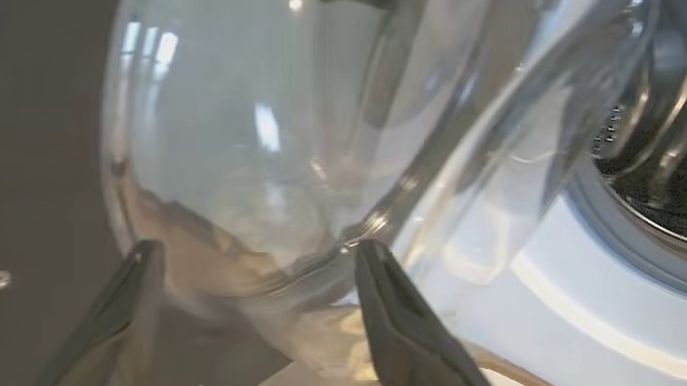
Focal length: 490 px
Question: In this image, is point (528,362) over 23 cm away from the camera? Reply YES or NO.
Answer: YES

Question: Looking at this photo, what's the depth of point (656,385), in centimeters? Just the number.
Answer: 51.3

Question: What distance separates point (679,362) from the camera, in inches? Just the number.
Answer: 19.9

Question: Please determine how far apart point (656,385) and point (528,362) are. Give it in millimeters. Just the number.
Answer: 114

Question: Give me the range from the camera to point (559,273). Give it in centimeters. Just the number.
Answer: 52.6

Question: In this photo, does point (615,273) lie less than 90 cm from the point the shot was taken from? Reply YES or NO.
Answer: YES

